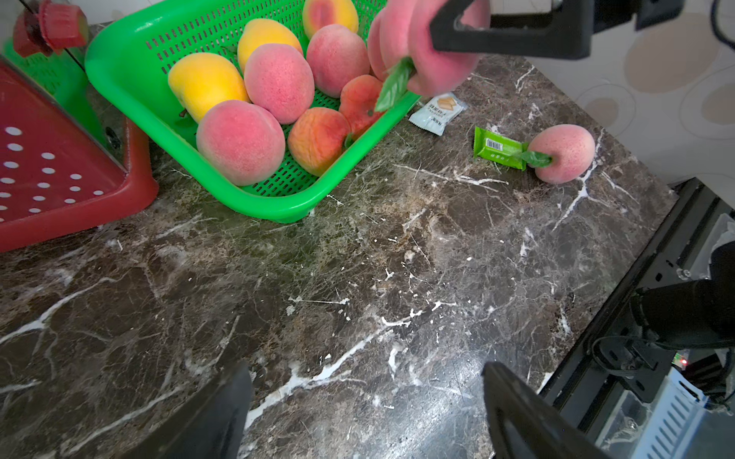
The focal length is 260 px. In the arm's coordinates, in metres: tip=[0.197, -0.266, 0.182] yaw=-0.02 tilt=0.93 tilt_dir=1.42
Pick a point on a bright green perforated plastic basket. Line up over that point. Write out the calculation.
Bright green perforated plastic basket: pixel (134, 51)
Spot straight below the gripper: (334, 365)
Offset right in the image ≈ -0.216 m
Offset up in the image ≈ 0.265 m
Image right, in the arm's axes = (cos(yaw), sin(yaw)) = (cos(-0.02), sin(-0.02)) = (1.000, -0.020)
Image up, in the arm's axes = (-sin(yaw), cos(yaw)) = (0.020, 1.000)
Move = offset right × image right + offset up × image up = -0.216 × (1.000, -0.020) + 0.265 × (0.020, 1.000) = (-0.211, 0.269) m
Target = tip + move = (0.197, -0.266) + (-0.211, 0.269) = (-0.014, 0.003) m
Distance to move = √((-0.211)² + 0.269²) = 0.342 m
Already lined up (within 0.02 m)? 0.342 ≥ 0.02, so no
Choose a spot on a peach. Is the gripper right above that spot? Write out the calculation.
Peach: pixel (241, 140)
Spot straight below the gripper: (334, 365)
Offset right in the image ≈ -0.099 m
Offset up in the image ≈ 0.175 m
Image right, in the arm's axes = (cos(yaw), sin(yaw)) = (cos(-0.02), sin(-0.02)) = (1.000, -0.020)
Image up, in the arm's axes = (-sin(yaw), cos(yaw)) = (0.020, 1.000)
Move = offset right × image right + offset up × image up = -0.099 × (1.000, -0.020) + 0.175 × (0.020, 1.000) = (-0.096, 0.177) m
Target = tip + move = (0.197, -0.266) + (-0.096, 0.177) = (0.101, -0.089) m
Distance to move = √((-0.096)² + 0.177²) = 0.201 m
Lined up (within 0.02 m)? 0.201 ≥ 0.02, so no
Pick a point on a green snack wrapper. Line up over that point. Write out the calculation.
Green snack wrapper: pixel (498, 148)
Spot straight below the gripper: (334, 365)
Offset right in the image ≈ 0.230 m
Offset up in the image ≈ 0.268 m
Image right, in the arm's axes = (cos(yaw), sin(yaw)) = (cos(-0.02), sin(-0.02)) = (1.000, -0.020)
Image up, in the arm's axes = (-sin(yaw), cos(yaw)) = (0.020, 1.000)
Move = offset right × image right + offset up × image up = 0.230 × (1.000, -0.020) + 0.268 × (0.020, 1.000) = (0.235, 0.263) m
Target = tip + move = (0.197, -0.266) + (0.235, 0.263) = (0.432, -0.003) m
Distance to move = √(0.235² + 0.263²) = 0.353 m
Already lined up (within 0.02 m)? 0.353 ≥ 0.02, so no
